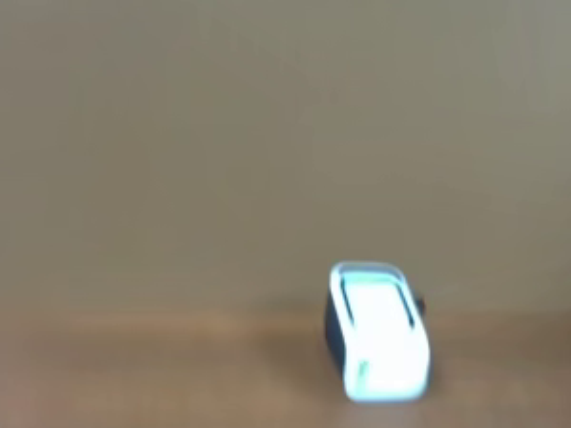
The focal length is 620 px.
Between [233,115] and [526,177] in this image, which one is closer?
[233,115]

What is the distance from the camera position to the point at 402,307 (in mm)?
651

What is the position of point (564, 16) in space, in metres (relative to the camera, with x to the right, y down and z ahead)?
(0.316, -0.224, 0.679)

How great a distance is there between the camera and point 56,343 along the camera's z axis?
2.139 feet

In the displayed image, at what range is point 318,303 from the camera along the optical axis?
76.6 centimetres

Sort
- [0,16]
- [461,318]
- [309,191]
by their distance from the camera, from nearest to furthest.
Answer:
[0,16] → [309,191] → [461,318]

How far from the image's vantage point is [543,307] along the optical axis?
83.4 centimetres

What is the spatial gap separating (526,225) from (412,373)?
285mm

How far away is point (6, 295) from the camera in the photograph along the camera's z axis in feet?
2.268

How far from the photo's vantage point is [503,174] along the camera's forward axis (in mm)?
743

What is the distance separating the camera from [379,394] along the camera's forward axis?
616 millimetres

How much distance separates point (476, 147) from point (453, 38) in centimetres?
13.3

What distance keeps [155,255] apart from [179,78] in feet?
0.661

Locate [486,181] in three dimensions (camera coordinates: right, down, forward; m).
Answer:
(0.246, -0.040, 0.743)

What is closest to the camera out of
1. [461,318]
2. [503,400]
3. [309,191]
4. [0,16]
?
[0,16]

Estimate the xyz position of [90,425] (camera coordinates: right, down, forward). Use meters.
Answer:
(-0.169, 0.184, 0.547)

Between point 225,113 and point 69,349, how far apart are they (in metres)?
0.293

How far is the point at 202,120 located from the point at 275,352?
26.2 centimetres

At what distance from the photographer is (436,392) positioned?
2.104 ft

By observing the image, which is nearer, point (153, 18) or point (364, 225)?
point (153, 18)

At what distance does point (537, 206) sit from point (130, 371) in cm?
52.4

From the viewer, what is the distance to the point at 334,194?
714mm

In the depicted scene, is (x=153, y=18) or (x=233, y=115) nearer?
(x=153, y=18)
